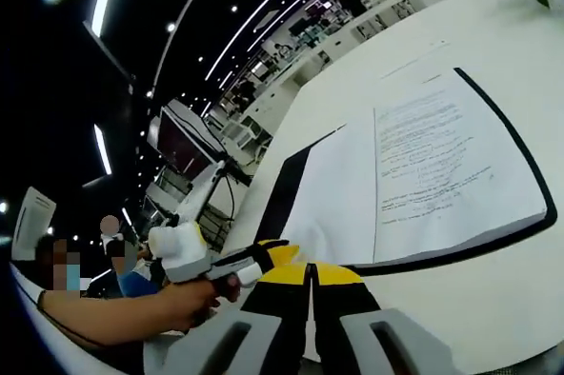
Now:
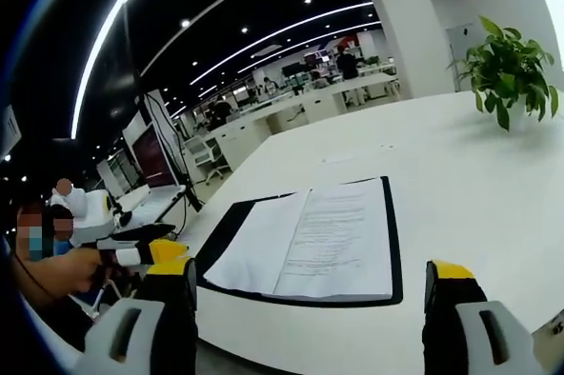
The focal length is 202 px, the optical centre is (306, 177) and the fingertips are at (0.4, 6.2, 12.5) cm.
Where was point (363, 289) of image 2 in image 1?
[512, 211]
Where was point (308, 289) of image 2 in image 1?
[428, 238]
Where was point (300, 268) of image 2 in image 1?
[405, 209]
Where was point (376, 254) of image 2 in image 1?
[505, 153]
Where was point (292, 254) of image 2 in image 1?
[384, 192]
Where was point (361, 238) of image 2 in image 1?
[474, 138]
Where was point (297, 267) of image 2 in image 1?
[400, 209]
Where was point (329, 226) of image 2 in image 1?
[420, 137]
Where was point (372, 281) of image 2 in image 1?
[520, 193]
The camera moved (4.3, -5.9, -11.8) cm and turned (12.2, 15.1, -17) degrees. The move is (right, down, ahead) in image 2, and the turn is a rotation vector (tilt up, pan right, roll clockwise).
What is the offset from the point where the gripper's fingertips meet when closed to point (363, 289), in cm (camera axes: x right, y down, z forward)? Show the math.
Match in image 1: (512, 211)
Lens distortion: too large to triangulate
Estimated depth ≈ 24.1 cm
Right of the camera ≈ 7.8 cm
Down from the camera ≈ 15.6 cm
From the fingertips = (right, down, depth) − fingertips = (7.8, 15.6, 24.1) − (0.4, 6.2, 12.5) = (7.4, 9.4, 11.6) cm
Between the fingers? no
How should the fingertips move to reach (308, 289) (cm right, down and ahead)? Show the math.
Match in image 1: (428, 238)
Lens distortion: too large to triangulate
Estimated depth ≈ 27.4 cm
Right of the camera ≈ 0.2 cm
Down from the camera ≈ 17.2 cm
From the fingertips = (right, down, depth) − fingertips = (0.2, 17.2, 27.4) − (0.4, 6.2, 12.5) = (-0.2, 11.0, 14.9) cm
Between the fingers? no
